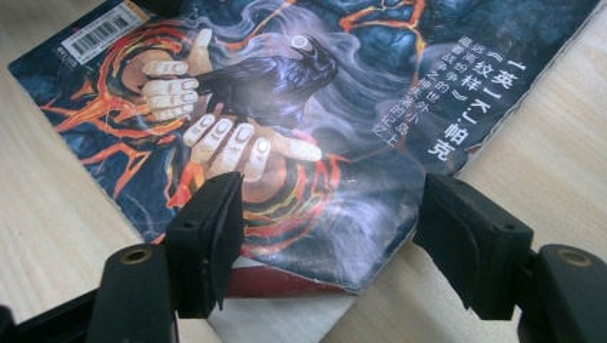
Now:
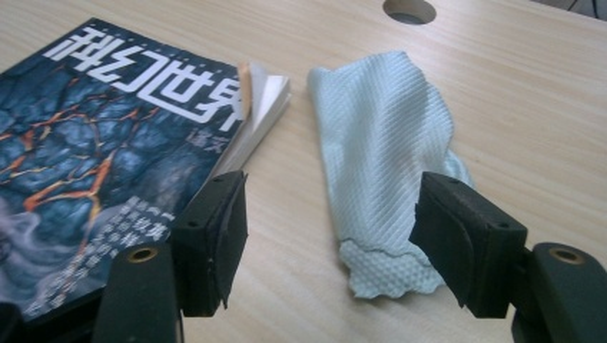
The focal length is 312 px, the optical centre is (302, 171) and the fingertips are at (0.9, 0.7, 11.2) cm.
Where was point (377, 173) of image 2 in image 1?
out of view
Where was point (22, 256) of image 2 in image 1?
[351, 75]
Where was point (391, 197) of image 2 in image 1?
out of view
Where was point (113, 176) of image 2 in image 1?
[433, 11]
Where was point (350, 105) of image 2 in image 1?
out of view
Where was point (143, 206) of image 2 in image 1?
[480, 49]
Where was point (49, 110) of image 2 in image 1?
out of view
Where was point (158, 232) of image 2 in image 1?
[506, 80]
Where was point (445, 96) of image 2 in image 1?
out of view
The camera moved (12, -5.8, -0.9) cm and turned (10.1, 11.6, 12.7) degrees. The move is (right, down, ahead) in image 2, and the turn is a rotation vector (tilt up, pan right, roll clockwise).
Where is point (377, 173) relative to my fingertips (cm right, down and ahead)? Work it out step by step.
Match in image 1: out of view, so can't triangulate
Depth by eye ≈ 16.4 cm
Right of the camera = (x − centre x) × depth ÷ focal length = (377 − 302) × 16.4 ÷ 312 = 3.9 cm
Down from the camera = (y − centre y) × depth ÷ focal length = (173 − 171) × 16.4 ÷ 312 = 0.1 cm
From the fingertips = (right, down, depth) − fingertips = (3.9, 0.1, 16.4) − (0.9, 0.7, 11.2) = (3.0, -0.6, 5.2) cm
Between the fingers? no
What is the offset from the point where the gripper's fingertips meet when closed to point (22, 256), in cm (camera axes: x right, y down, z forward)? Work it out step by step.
Match in image 1: (351, 75)
Lens distortion: small
Corrected for the turn = (351, 75) rotated by (-10.1, -11.6, -12.7) degrees = (272, 132)
Shift in x = 272 − 22 = 250 px
Pixels from centre = 272 − 302 = -30 px
Depth = (focal length × move right − pixels from centre × move ahead) ÷ shift = (312 × 12 − (-30) × (-0.9)) ÷ 250 = (3744 − 27) ÷ 250 = 3717 ÷ 250 = 14.9 cm
Right of the camera = (x − centre x) × depth ÷ focal length = (22 − 302) × 14.9 ÷ 312 = -13.4 cm
Down from the camera = (y − centre y) × depth ÷ focal length = (256 − 171) × 14.9 ÷ 312 = 4.1 cm
From the fingertips = (right, down, depth) − fingertips = (-13.4, 4.1, 14.9) − (0.9, 0.7, 11.2) = (-14.3, 3.4, 3.7) cm
Between the fingers? no
